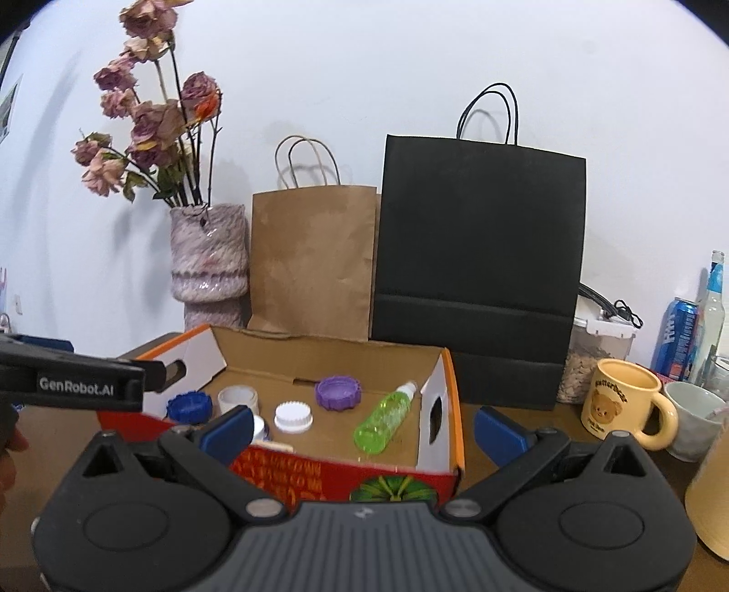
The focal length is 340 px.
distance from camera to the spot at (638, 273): 421 mm
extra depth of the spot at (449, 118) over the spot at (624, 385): 133 mm
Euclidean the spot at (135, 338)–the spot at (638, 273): 1058 mm
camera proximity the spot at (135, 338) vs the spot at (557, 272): the spot at (557, 272)
